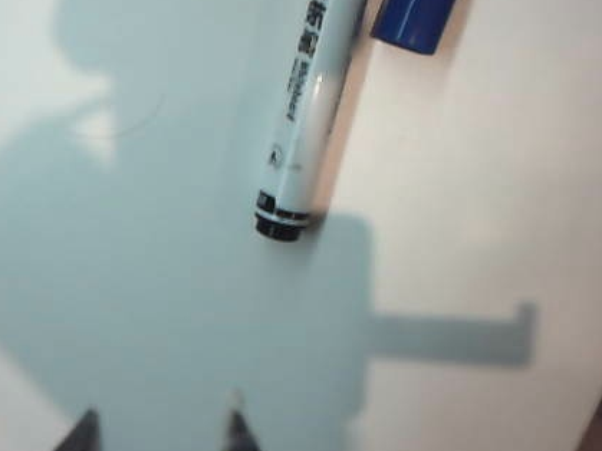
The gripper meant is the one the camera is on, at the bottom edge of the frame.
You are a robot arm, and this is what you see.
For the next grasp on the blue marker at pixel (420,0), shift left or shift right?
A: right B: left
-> A
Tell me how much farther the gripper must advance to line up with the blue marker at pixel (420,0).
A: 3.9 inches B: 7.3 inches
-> A
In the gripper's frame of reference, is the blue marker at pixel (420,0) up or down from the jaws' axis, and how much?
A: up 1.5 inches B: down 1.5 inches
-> A
